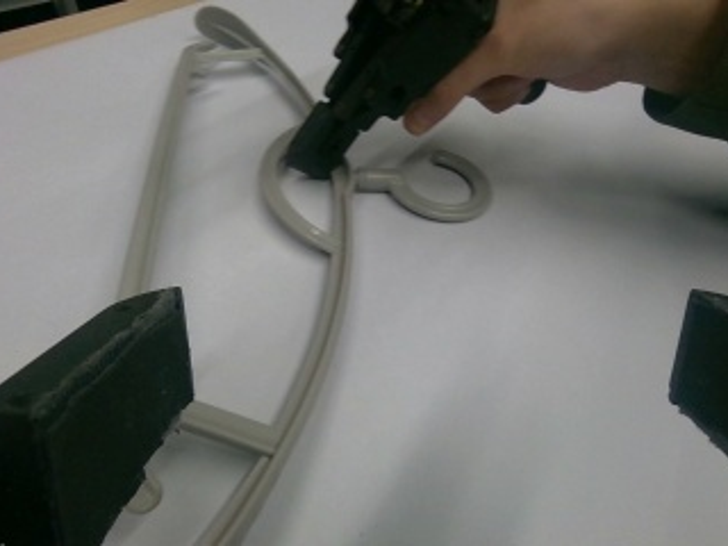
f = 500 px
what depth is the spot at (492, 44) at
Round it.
23 cm.

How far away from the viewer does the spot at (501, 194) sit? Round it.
30 cm.

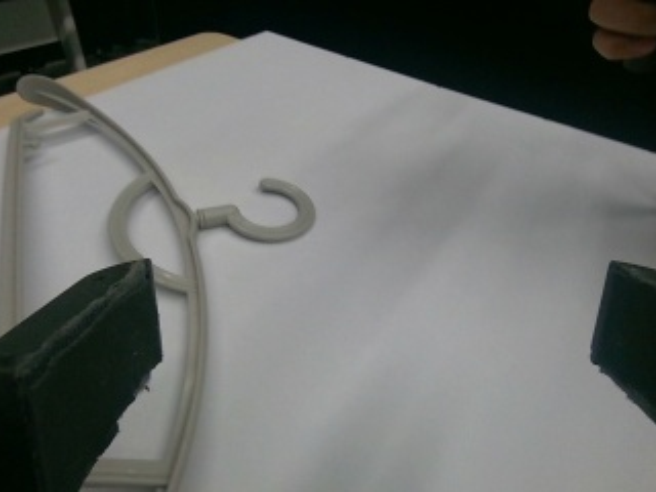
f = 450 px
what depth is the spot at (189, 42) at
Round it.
59 cm.

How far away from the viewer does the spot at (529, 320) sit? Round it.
27 cm.

